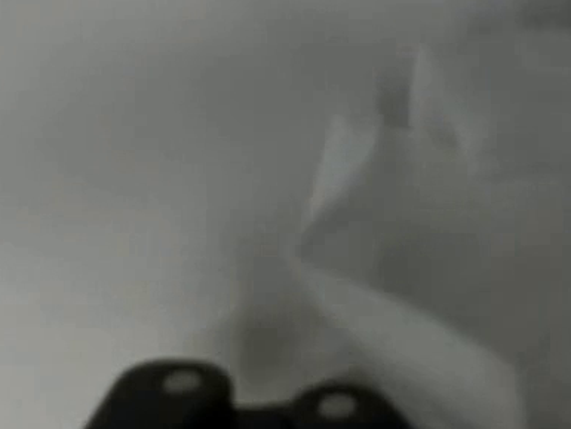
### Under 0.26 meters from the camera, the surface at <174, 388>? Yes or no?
yes

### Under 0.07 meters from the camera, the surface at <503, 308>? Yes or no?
no

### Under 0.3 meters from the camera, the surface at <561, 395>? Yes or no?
yes

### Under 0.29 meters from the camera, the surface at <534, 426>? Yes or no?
yes

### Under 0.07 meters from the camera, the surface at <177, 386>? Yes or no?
no

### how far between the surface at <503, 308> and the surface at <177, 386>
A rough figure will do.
4 centimeters

